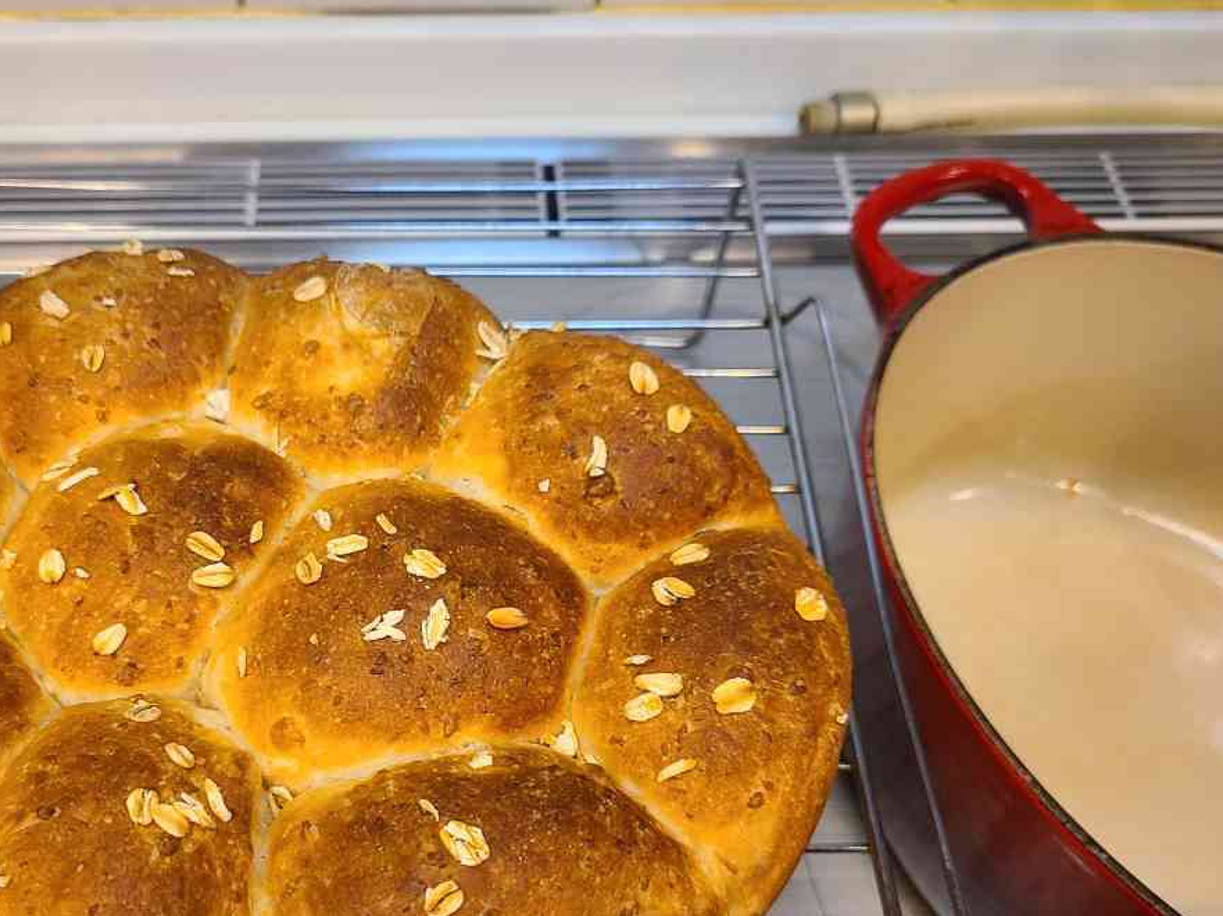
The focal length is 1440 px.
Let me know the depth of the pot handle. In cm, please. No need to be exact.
42 cm.
